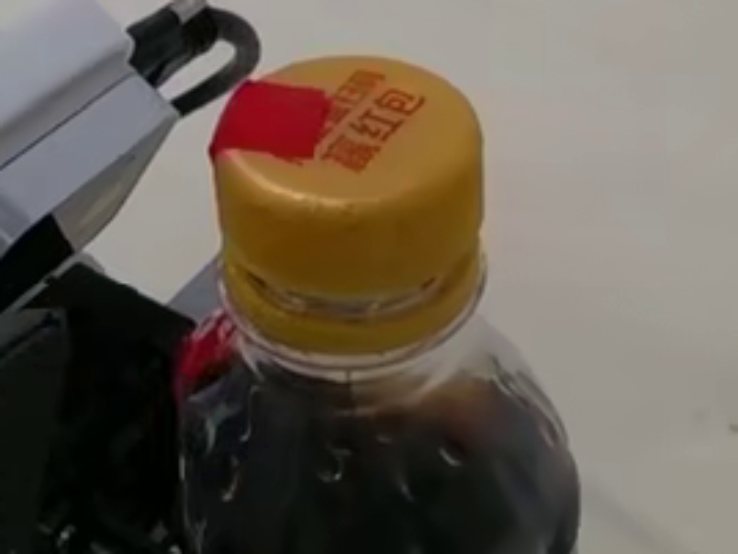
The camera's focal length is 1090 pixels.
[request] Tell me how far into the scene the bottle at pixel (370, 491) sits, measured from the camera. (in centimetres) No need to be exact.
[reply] about 13 cm
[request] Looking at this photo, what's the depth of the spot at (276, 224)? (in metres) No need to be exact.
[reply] about 0.11 m
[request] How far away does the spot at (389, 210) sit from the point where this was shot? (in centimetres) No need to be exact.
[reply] about 11 cm
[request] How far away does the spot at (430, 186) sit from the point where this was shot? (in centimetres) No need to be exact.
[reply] about 11 cm
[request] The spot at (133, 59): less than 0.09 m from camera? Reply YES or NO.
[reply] NO
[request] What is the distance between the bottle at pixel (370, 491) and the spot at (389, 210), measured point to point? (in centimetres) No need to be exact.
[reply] about 4 cm
